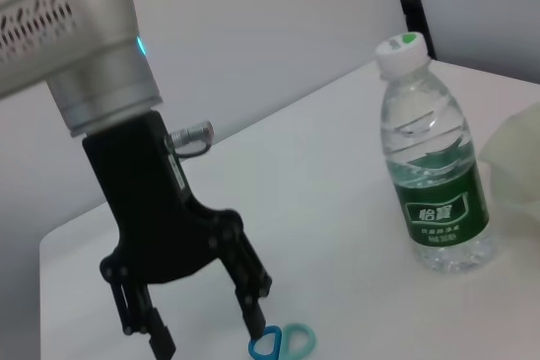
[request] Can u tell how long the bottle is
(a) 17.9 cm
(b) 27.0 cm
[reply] (a)
